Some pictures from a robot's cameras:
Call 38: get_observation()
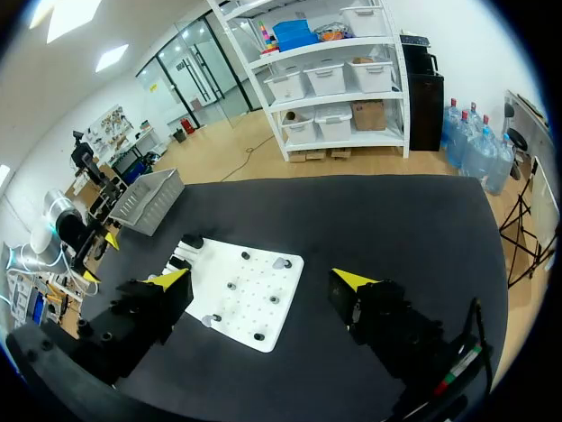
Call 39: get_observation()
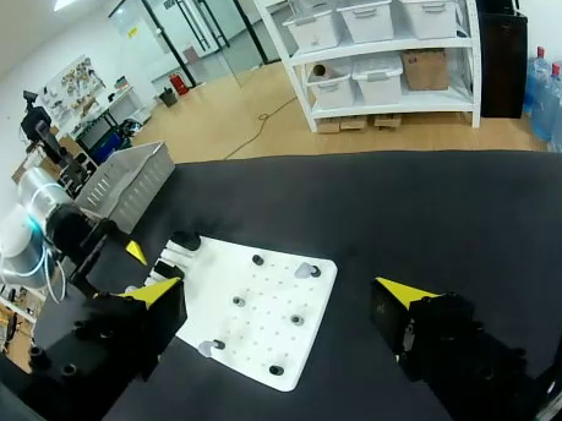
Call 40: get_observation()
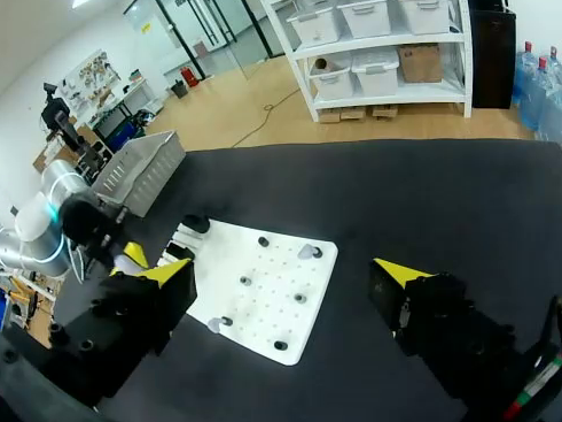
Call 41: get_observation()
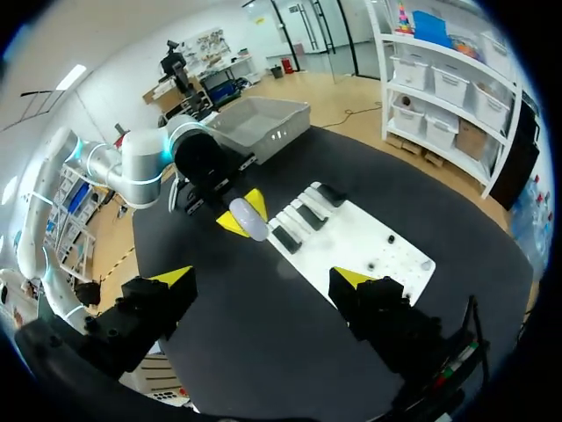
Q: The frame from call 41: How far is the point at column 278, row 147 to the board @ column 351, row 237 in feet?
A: approx. 1.1 ft
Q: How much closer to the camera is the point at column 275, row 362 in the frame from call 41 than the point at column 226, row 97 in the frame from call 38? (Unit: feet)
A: 9.3 ft
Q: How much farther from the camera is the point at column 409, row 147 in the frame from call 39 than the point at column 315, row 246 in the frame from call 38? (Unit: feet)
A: 3.4 ft
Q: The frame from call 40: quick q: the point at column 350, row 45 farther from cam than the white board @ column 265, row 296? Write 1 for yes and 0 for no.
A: 1
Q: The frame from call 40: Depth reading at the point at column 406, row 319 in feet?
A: approx. 0.2 ft
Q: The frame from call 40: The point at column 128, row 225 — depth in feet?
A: approx. 1.8 ft
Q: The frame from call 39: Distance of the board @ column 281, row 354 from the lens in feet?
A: approx. 0.8 ft
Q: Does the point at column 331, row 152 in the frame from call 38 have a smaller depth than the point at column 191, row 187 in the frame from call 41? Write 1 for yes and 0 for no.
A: 0
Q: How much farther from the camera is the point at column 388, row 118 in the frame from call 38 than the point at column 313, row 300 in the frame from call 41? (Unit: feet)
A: 3.8 ft
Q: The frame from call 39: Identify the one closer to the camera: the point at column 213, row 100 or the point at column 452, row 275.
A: the point at column 452, row 275
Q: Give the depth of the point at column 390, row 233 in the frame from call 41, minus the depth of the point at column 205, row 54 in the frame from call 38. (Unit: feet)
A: -6.7 ft
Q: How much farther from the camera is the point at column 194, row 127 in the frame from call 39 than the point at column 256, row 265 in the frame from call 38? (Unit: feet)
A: 8.0 ft
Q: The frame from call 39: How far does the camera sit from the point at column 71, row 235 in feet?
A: approx. 1.0 ft
